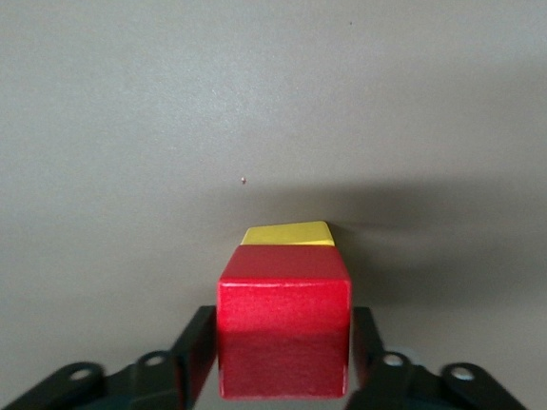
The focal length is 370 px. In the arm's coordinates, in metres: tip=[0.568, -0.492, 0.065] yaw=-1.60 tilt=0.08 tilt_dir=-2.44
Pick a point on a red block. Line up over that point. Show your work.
Red block: pixel (283, 295)
Spot straight below the gripper: (284, 325)
Error right in the image: about 0.001 m
Error up in the image: about 0.025 m
Image right, in the arm's axes = (cos(yaw), sin(yaw)) = (cos(-1.60), sin(-1.60)) = (-0.029, -1.000)
Image up, in the arm's axes = (-sin(yaw), cos(yaw)) = (1.000, -0.029)
Move = error right * image right + error up * image up = 0.001 * (-0.029, -1.000) + 0.025 * (1.000, -0.029) = (0.025, -0.002) m
New position = tip + move = (0.568, -0.492) + (0.025, -0.002) = (0.593, -0.494) m
Distance to move = sqrt(0.025^2 + (-0.002)^2) = 0.025 m
Lined up already (within 0.02 m)? 0.025 >= 0.02, so no
